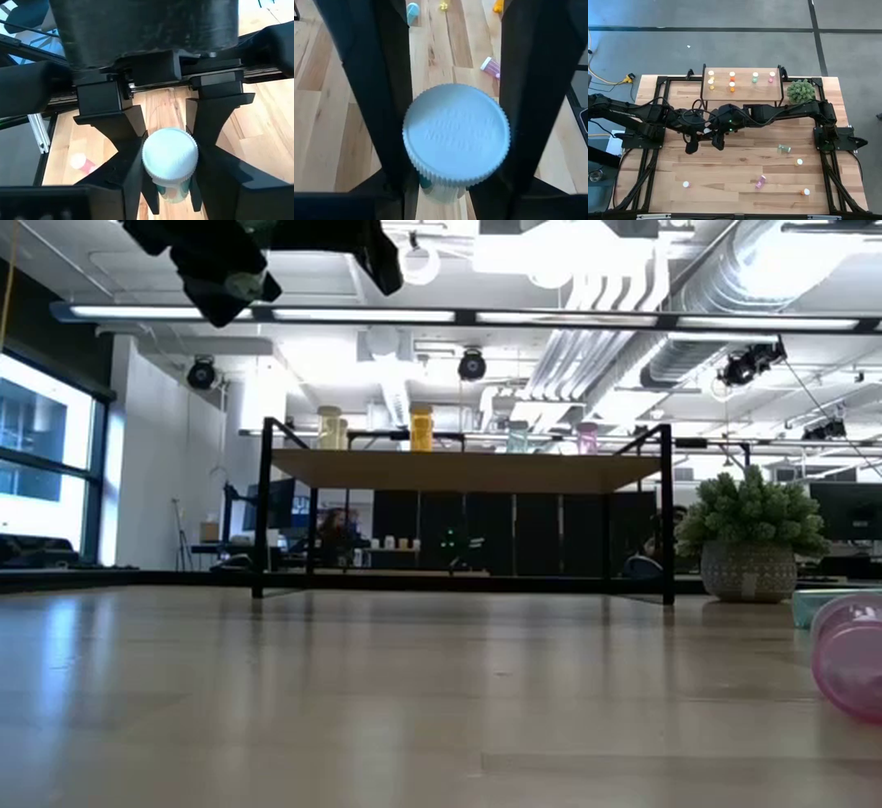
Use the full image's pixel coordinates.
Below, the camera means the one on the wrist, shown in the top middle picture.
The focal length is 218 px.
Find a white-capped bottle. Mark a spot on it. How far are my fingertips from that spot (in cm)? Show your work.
Where the fingertips would meet: pixel (446, 150), depth ≈ 11.0 cm
White-capped bottle: pixel (456, 143), depth ≈ 6.1 cm
Forward = object depth - fingertip depth = 6.1 - 11.0 = -4.9 cm
Right of the fingertips ≈ -0.2 cm
Down from the fingertips ≈ -1.0 cm
Straight-line distance = √(forward² + right² + down²) = √((-4.9)² + (-0.2)² + (-1.0)²) = 5.0 cm
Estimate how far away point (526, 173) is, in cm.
6.1
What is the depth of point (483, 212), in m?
0.079
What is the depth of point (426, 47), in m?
0.423
